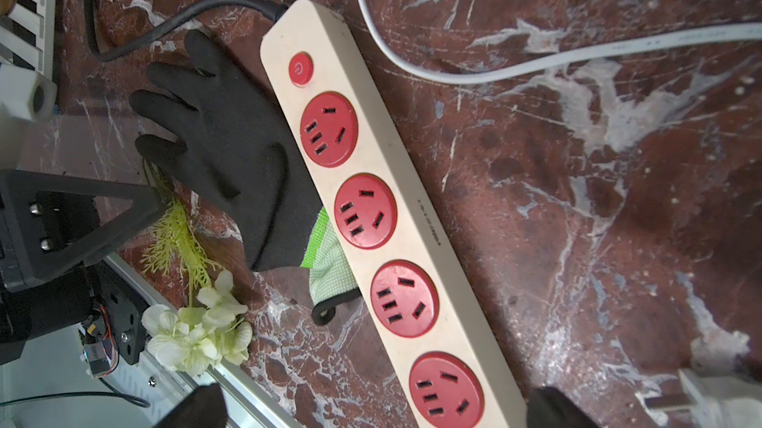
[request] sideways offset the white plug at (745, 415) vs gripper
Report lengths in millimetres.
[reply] 134 millimetres right.
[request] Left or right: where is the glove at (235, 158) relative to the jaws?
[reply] Left.
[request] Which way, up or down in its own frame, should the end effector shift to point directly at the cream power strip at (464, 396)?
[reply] Down.
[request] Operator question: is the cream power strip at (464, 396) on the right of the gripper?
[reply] Yes.
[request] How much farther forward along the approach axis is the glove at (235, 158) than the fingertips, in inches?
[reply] 6.8 inches.
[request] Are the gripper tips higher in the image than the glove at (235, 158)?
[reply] No.
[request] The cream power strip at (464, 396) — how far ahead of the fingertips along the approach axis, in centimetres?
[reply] 4.6 centimetres.
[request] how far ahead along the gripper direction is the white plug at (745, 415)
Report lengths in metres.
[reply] 0.021 metres.
